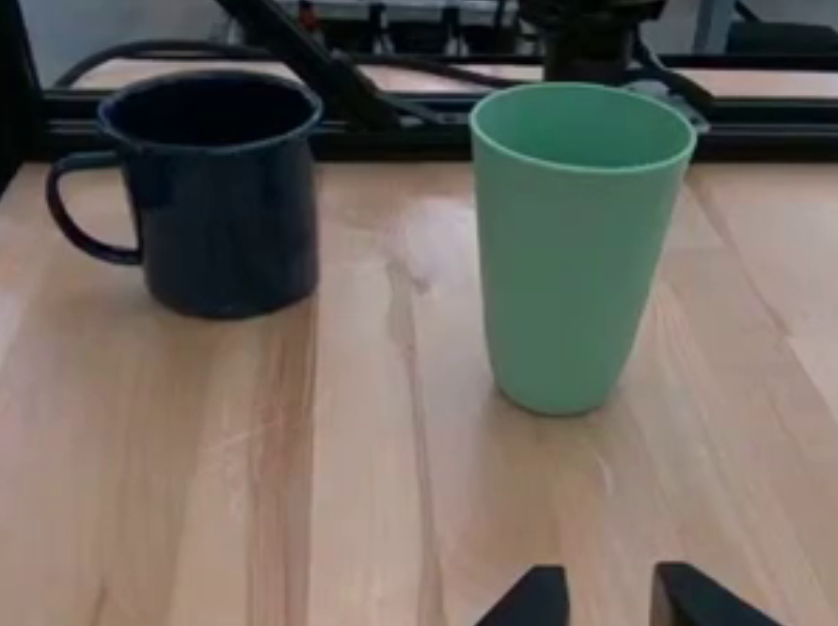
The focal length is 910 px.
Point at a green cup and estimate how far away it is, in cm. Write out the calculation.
Location: (554, 131)
Edge pixels: (503, 393), (596, 85)
Span in the image = sqrt((596 - 503)**2 + (393 - 85)**2) = 322 px
Physical span ~ 13.4 cm
Distance from the camera = focal length * physical span / span in the image = 910 * 13.4 / 322 = 37.9 cm
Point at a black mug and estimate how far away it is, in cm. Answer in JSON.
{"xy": [204, 173], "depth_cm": 39.1}
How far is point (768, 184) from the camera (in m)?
0.603
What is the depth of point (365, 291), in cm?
47.2
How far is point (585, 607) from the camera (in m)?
0.324
